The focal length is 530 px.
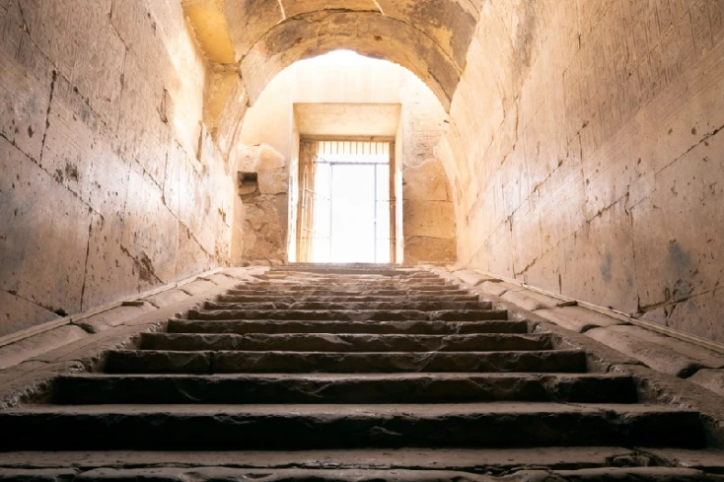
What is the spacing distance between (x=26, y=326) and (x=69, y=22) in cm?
180

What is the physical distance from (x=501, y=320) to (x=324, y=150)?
27.9 feet

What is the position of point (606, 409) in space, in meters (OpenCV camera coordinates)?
(0.95, 0.66, 2.07)

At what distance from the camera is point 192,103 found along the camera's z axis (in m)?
5.79

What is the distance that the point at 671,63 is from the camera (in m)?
2.64

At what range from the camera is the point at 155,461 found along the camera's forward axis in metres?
1.78

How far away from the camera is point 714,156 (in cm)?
230

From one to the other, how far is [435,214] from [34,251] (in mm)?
7466

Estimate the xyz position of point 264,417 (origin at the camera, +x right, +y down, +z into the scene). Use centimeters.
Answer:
(-37, 68, 203)

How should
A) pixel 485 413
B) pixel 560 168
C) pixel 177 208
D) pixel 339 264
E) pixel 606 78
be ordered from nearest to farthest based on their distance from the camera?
pixel 485 413, pixel 606 78, pixel 560 168, pixel 177 208, pixel 339 264

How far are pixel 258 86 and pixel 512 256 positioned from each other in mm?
4307

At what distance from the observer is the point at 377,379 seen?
2.39 meters

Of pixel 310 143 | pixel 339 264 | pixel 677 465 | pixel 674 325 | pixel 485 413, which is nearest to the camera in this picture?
pixel 677 465

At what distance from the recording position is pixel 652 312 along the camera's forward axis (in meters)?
2.82

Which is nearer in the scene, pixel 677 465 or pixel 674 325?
pixel 677 465

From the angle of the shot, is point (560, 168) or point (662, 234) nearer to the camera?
point (662, 234)

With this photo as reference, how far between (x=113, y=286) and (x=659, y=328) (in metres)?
3.46

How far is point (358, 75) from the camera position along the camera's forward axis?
10.4 metres

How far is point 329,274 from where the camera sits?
6418 millimetres

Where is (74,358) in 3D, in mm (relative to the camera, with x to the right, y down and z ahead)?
(-1393, 569, 2566)

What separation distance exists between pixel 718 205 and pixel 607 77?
137 centimetres

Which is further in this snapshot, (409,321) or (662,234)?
(409,321)

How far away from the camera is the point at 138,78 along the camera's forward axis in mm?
4207
